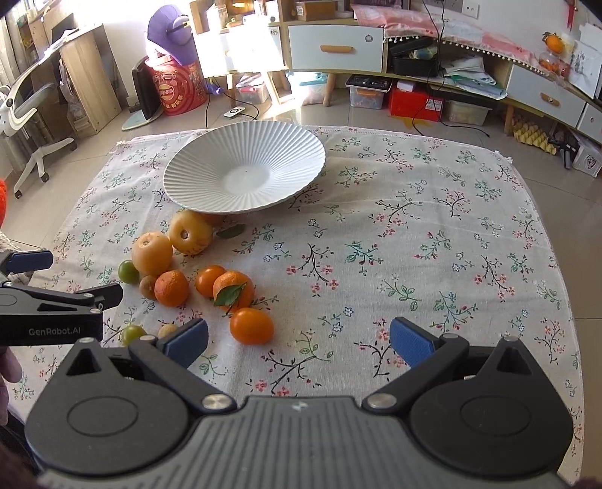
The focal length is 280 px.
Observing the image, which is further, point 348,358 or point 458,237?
point 458,237

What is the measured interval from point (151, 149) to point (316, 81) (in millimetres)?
876

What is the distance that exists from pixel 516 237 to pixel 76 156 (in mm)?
1952

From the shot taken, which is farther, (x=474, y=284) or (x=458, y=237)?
(x=458, y=237)

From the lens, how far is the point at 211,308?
272 mm

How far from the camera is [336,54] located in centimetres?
87.8

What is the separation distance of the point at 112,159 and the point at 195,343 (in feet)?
1.785

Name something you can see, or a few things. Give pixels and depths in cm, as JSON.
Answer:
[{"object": "tabletop", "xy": [433, 233], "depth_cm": 29.3}]

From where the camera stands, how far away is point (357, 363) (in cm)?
22.4

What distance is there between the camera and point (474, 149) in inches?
15.34

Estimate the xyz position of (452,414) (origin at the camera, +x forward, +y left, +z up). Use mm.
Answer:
(47, -33, -34)

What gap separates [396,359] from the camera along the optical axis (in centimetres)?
22.2

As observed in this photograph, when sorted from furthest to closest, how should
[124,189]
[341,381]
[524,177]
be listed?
[524,177] → [124,189] → [341,381]

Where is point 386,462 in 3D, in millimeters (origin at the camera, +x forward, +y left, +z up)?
(38, -16, -37)

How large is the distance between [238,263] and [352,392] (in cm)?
17.8

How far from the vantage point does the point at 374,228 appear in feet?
1.002

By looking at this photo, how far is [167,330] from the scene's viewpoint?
0.773 ft

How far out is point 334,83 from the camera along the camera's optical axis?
103.6cm
